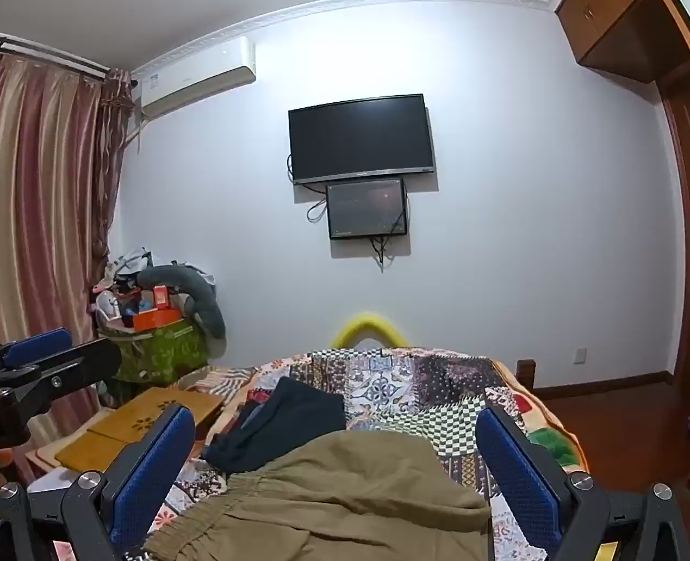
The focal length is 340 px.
How far back from the lens is the spot at pixel (117,249)?
[A] 1.99 metres
[B] 1.32 metres
[C] 2.98 metres
Answer: [A] 1.99 metres
Estimate the camera's range to the spot at pixel (237,362).
[A] 1.97 metres
[B] 3.11 metres
Answer: [A] 1.97 metres
How far does the spot at pixel (462,75) lie from the point of view of this shot?
[A] 6.47 metres
[B] 1.55 metres
[C] 3.17 metres
Answer: [B] 1.55 metres
